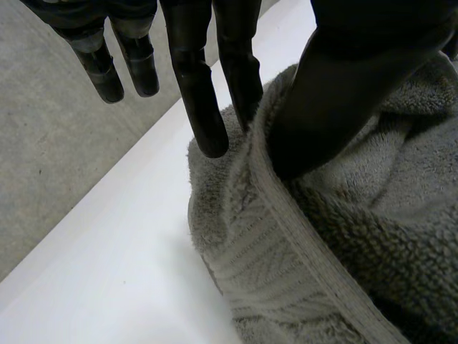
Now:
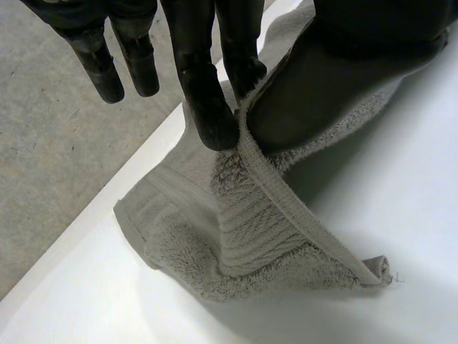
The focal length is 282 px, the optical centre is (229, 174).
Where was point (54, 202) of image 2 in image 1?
[19, 226]
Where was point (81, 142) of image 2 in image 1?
[48, 166]
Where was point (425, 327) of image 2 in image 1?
out of view
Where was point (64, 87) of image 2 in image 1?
[32, 112]
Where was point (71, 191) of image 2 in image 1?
[37, 214]
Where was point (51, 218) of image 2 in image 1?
[14, 241]
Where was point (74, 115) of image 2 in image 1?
[42, 139]
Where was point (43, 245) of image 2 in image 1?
[5, 269]
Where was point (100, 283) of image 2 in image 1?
[52, 328]
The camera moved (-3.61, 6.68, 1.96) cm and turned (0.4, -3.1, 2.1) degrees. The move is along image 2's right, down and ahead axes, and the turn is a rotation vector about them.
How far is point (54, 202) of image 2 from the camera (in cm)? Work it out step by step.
Match in image 1: (19, 226)
Lens distortion: small
Without the rotation = (19, 226) rotated by (-0.4, 3.1, -2.1) degrees = (44, 233)
Parallax in y = 233 - 202 = 31 px
Pixels from centre = 233 - 174 = 59 px
Depth = (focal length × move down - pixels from centre × move ahead) / parallax = (282 × 6.68 - 59 × 1.96) / 31 = (1883.76 - 115.64) / 31 = 1768.12 / 31 = 57.0 cm
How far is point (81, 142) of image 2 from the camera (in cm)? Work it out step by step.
Match in image 1: (48, 166)
Lens distortion: small
Without the rotation = (48, 166) rotated by (-0.4, 3.1, -2.1) degrees = (69, 174)
Parallax in y = 174 - 142 = 32 px
Pixels from centre = 174 - 174 = 0 px
Depth = (focal length × move down - pixels from centre × move ahead) / parallax = (282 × 6.68 - 0 × 1.96) / 32 = (1883.76 - 0) / 32 = 1883.76 / 32 = 58.9 cm
